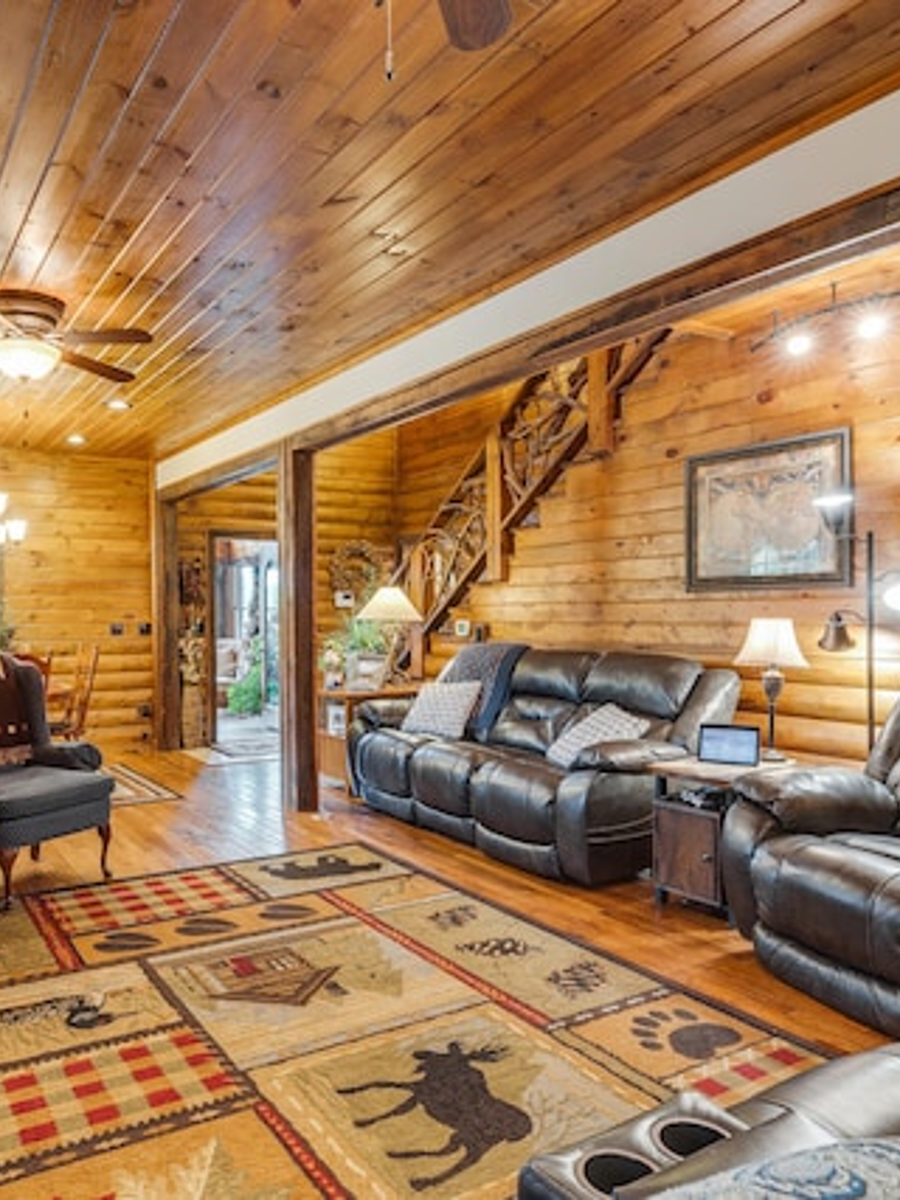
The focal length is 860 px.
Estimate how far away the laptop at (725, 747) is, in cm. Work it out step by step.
Endpoints: (697, 743), (760, 747)
True span ≈ 26.6 cm
Span in pixels = √((760 - 697)² + (747 - 743)²) = 63 px
Depth = focal length · true span / span in pixels = 860 · 26.6 / 63 = 363.1 cm
